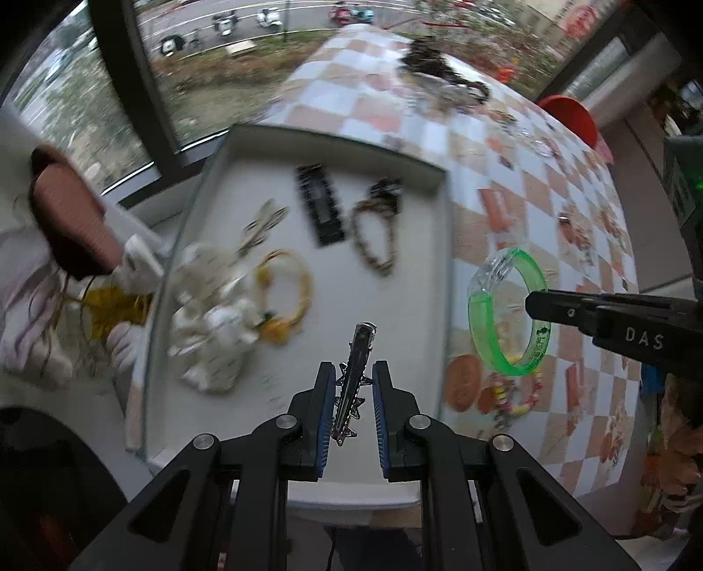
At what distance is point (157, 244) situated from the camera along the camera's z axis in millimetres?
658

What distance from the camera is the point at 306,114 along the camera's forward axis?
25.0 centimetres

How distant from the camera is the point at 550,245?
0.945 feet

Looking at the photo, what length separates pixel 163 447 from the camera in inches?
6.03

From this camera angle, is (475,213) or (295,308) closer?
(295,308)

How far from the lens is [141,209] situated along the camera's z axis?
0.624 meters

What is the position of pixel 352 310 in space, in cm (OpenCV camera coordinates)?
(-0.2, 0.8, 21.1)

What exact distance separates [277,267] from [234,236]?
0.152 ft

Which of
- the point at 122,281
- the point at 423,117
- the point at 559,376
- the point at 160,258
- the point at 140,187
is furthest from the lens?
the point at 160,258

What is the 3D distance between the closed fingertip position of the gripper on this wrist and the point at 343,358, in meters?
0.072

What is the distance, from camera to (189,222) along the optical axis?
0.567 feet

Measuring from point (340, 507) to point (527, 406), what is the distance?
0.690 ft

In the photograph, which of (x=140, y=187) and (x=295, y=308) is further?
(x=140, y=187)

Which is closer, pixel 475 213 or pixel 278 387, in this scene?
pixel 278 387

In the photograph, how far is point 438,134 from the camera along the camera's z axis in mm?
288

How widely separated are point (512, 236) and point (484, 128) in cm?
19.4

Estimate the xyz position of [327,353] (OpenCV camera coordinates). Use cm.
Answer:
(-2.0, 4.0, 19.9)

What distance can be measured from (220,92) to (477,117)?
1.681m

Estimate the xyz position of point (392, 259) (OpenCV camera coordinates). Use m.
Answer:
(0.032, -0.034, 0.221)

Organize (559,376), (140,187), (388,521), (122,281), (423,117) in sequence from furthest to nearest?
(140,187) > (122,281) > (423,117) > (559,376) > (388,521)

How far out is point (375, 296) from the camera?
217 millimetres

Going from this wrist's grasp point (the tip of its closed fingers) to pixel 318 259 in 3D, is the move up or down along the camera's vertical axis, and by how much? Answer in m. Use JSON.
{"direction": "up", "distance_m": 0.067}

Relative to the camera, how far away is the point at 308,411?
0.266 ft

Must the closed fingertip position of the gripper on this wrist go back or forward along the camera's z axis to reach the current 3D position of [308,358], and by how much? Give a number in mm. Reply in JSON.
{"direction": "forward", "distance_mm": 65}

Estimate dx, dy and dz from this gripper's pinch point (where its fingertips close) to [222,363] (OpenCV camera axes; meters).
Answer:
(-0.087, 0.007, 0.029)

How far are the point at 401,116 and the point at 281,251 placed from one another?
0.237m

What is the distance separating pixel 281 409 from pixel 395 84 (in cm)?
42.5
